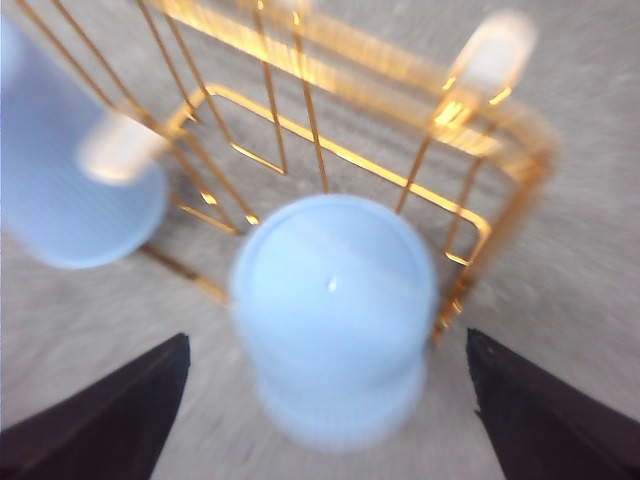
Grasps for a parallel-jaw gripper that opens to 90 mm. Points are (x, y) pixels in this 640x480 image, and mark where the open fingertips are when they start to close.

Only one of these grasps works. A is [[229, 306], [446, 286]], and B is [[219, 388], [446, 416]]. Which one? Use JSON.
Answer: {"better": "A", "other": "slips"}

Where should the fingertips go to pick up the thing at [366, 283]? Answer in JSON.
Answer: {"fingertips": [[235, 357], [448, 281]]}

